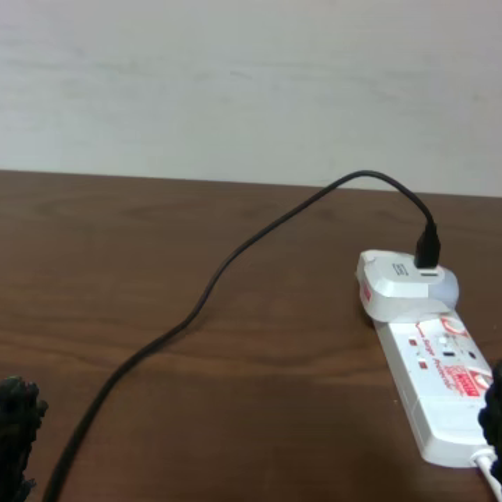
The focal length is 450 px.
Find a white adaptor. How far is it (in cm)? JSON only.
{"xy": [439, 367], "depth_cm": 30.4}
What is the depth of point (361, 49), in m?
0.533
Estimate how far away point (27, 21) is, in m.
0.517
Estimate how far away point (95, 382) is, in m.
0.313
